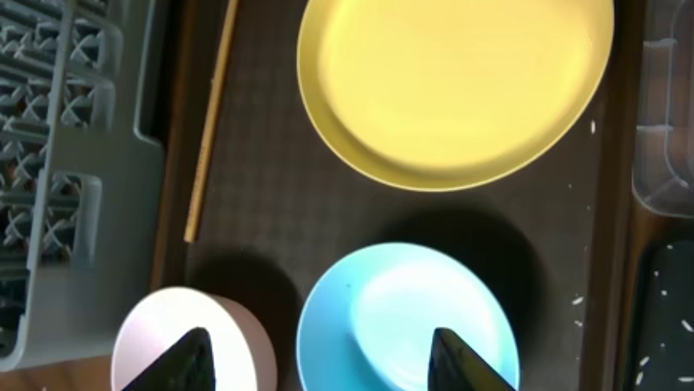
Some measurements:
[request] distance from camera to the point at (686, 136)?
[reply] 27.2 cm
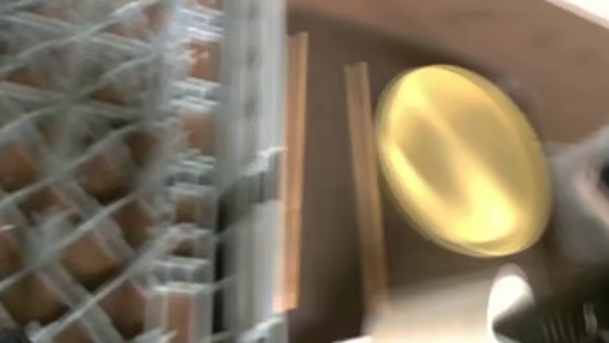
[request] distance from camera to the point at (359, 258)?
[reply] 43.2 cm
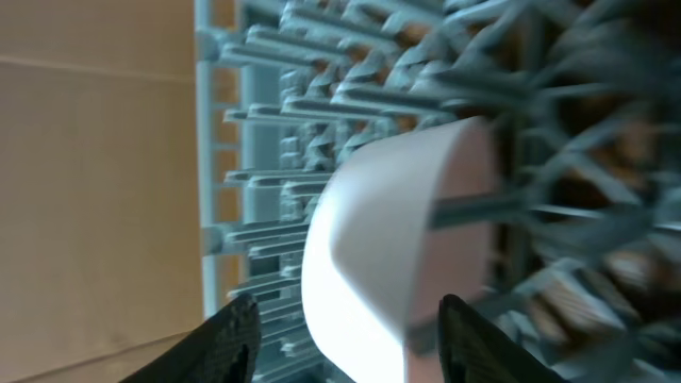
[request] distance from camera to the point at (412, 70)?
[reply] 22.4 cm
